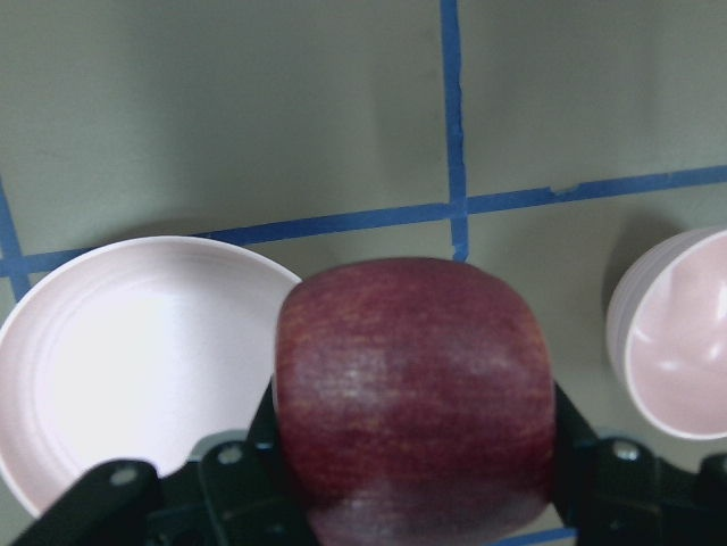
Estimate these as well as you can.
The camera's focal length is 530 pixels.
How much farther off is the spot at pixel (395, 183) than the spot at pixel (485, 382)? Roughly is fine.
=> Around 17 centimeters deeper.
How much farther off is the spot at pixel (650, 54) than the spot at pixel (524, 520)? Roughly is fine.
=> Around 16 centimeters deeper.
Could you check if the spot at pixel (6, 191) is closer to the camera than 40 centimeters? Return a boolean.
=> true
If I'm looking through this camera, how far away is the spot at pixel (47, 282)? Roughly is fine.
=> It's about 25 centimeters away.
